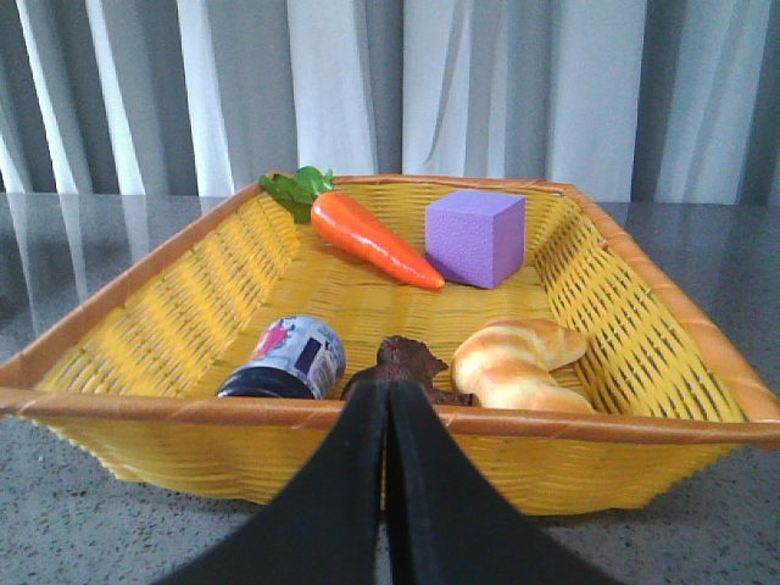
Query: So how far is the yellow basket at column 123, row 377 from the small can at column 299, row 358?
Result: 3.2 in
Query: How much is the width of the purple cube at column 475, row 228?
Result: 3.1 in
